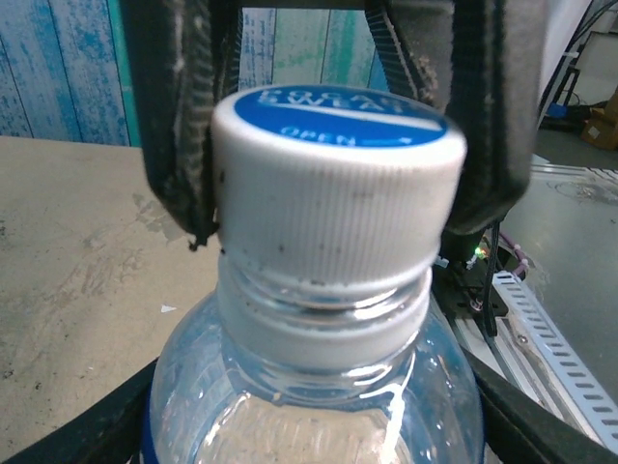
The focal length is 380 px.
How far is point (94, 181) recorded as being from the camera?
504 millimetres

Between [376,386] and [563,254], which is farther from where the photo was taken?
[563,254]

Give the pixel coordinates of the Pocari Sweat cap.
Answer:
(338, 185)

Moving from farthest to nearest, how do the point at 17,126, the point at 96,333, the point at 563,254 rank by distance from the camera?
the point at 17,126 → the point at 563,254 → the point at 96,333

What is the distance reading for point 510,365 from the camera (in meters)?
0.343

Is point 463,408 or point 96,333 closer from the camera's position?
point 463,408

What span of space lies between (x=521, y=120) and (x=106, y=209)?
49.7 centimetres

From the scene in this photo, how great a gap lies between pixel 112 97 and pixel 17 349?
18.25 inches

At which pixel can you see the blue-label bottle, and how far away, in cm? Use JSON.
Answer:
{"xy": [309, 388], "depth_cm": 5.9}

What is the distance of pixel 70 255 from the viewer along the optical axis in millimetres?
383

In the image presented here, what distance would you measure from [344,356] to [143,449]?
0.120ft

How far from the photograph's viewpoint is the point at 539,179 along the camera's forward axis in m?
0.725

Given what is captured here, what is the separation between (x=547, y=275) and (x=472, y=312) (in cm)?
15.8

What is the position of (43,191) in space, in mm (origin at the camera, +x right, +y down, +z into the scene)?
(-335, -51, 468)

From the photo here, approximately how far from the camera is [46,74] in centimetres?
59.1

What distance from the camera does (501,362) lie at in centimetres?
34.6

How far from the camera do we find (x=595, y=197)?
2.268 ft

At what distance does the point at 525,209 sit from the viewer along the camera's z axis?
0.611 meters

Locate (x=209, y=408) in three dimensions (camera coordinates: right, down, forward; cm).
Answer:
(-1.7, 2.9, 6.2)
